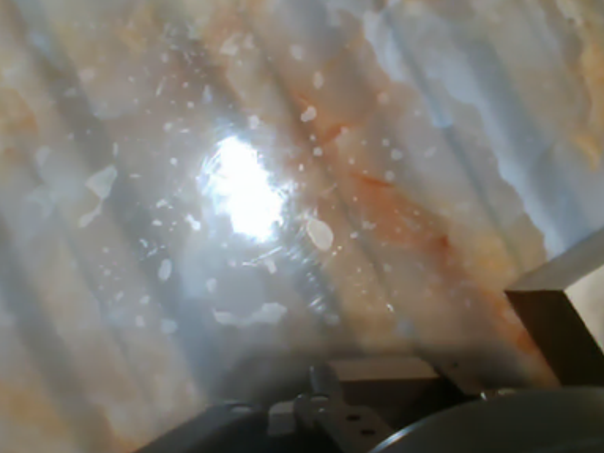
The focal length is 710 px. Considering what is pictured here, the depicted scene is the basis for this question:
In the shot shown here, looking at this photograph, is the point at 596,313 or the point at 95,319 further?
the point at 95,319

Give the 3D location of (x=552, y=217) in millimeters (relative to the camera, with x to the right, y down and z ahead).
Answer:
(88, -3, 257)

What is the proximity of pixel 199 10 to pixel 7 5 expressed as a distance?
68 millimetres

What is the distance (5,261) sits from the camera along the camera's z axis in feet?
0.786

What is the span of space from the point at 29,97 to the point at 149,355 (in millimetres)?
99

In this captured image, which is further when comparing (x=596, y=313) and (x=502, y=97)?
(x=502, y=97)

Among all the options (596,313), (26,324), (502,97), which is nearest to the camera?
(596,313)

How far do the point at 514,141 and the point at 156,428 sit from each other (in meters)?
0.160

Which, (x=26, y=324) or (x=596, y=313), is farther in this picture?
(x=26, y=324)

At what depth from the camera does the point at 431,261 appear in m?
0.252

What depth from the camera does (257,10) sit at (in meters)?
0.254

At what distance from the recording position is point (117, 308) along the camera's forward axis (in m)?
0.241

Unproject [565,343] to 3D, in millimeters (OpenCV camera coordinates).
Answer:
(82, 36, 228)

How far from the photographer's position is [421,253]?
0.252 m

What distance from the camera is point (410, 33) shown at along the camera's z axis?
258 mm

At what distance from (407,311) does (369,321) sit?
0.014 m

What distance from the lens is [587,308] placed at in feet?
0.675

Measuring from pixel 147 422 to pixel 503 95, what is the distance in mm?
169

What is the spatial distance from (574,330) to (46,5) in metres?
0.204

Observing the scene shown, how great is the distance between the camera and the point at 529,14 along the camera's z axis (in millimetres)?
262

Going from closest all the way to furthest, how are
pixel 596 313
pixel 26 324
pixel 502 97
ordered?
pixel 596 313, pixel 26 324, pixel 502 97

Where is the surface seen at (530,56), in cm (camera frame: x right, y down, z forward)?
(8.2, -6.1, 26.1)

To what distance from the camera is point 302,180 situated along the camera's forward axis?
0.250 meters
